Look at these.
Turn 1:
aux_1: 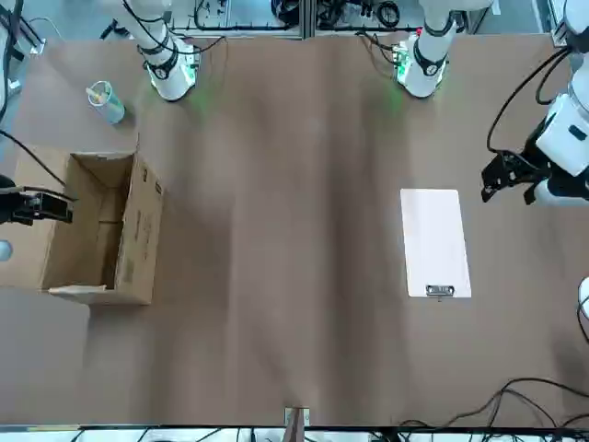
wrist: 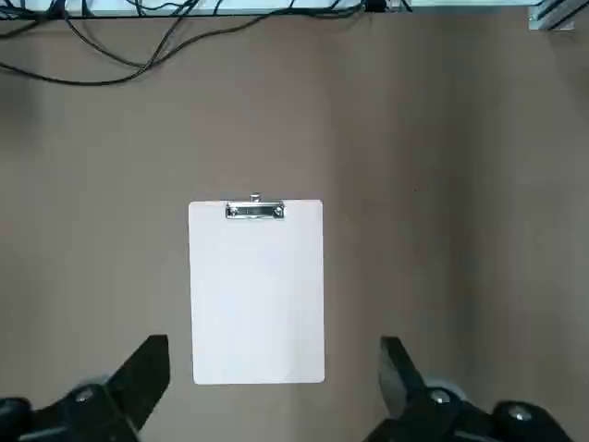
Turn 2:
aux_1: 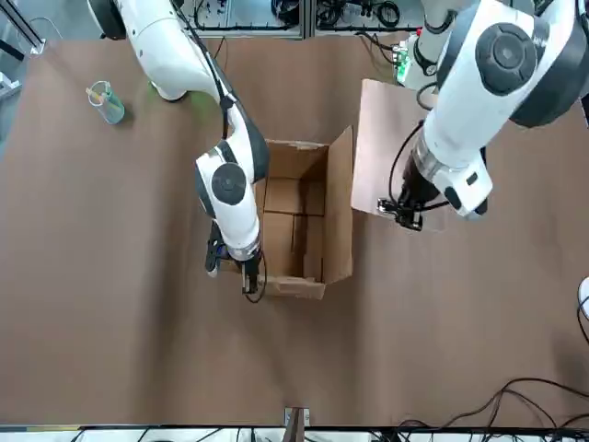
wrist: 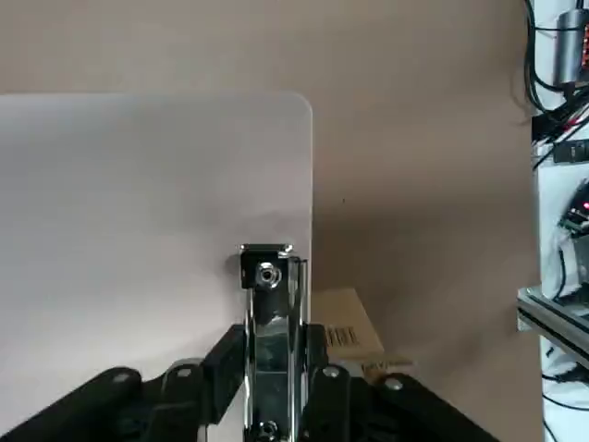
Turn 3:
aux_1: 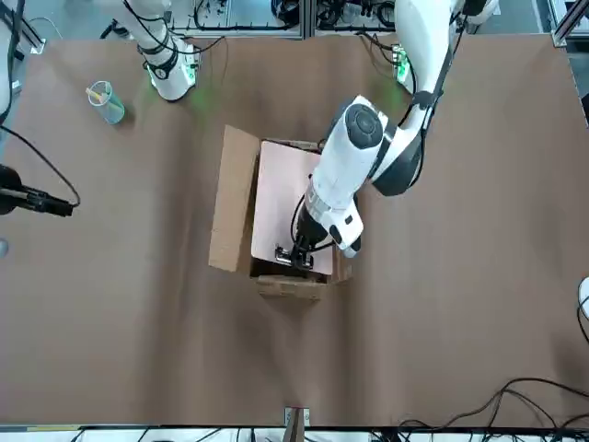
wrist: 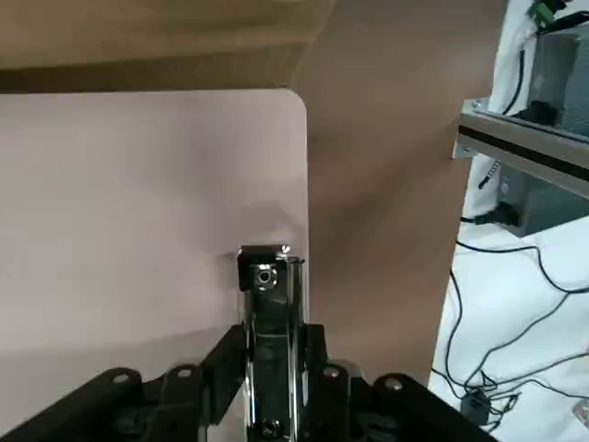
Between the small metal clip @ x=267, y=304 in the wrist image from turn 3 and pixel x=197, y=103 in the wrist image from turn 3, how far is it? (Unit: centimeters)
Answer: 8.9 cm.
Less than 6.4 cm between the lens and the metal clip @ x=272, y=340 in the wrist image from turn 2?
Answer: No.
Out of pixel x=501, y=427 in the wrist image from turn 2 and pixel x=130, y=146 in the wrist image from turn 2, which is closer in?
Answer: Pixel x=130, y=146 in the wrist image from turn 2.
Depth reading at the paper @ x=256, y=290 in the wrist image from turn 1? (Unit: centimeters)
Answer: 60.1 cm.
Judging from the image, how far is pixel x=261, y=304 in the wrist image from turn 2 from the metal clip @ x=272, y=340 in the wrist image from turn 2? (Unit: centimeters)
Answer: 1.6 cm.
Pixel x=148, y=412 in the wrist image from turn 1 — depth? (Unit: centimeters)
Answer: 11.9 cm.
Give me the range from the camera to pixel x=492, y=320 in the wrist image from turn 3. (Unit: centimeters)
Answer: 70.6 cm.
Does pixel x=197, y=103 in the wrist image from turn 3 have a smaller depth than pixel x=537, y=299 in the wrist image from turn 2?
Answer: Yes.
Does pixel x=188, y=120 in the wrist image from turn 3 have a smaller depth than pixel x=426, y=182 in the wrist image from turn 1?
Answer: Yes.
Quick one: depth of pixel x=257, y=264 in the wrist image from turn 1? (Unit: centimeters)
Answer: 60.1 cm.
